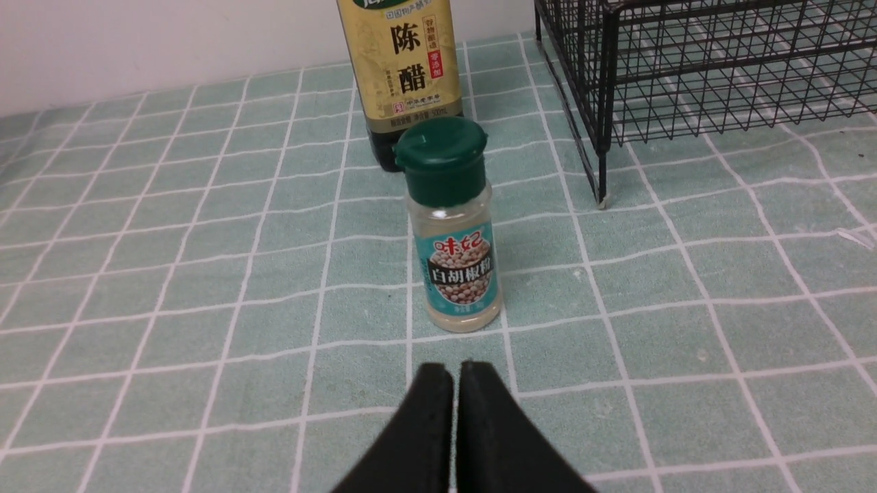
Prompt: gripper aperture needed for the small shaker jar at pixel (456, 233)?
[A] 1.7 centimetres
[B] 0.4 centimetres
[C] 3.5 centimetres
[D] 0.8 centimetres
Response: [C]

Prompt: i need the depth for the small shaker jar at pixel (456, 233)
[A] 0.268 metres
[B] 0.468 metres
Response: [A]

